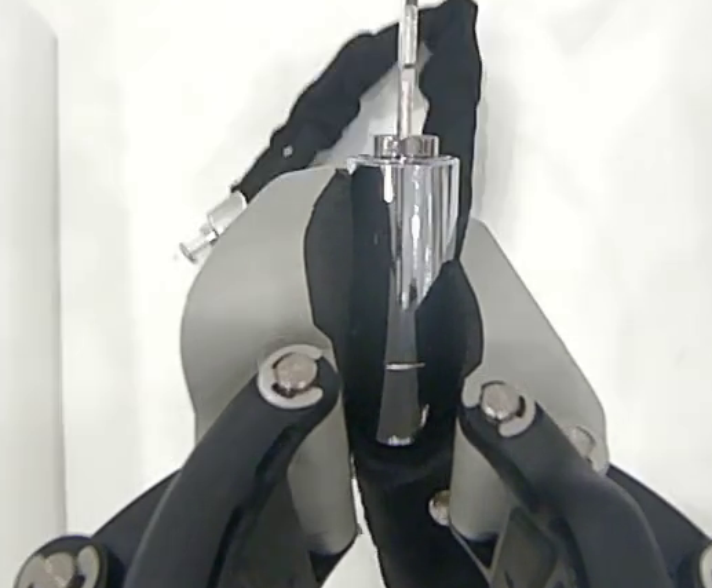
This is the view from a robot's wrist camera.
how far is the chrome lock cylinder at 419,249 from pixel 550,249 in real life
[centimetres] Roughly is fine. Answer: 16 centimetres.
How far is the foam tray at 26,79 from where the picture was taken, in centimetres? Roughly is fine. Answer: 30 centimetres.
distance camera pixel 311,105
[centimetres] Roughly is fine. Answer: 28 centimetres.
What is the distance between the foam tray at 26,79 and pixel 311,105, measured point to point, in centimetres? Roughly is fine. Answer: 14 centimetres.
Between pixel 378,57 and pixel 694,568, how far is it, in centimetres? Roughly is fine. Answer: 25 centimetres.
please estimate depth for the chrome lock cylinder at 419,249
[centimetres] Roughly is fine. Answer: 11 centimetres.
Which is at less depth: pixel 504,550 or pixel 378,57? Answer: Pixel 504,550.
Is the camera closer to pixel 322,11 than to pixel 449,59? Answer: No.
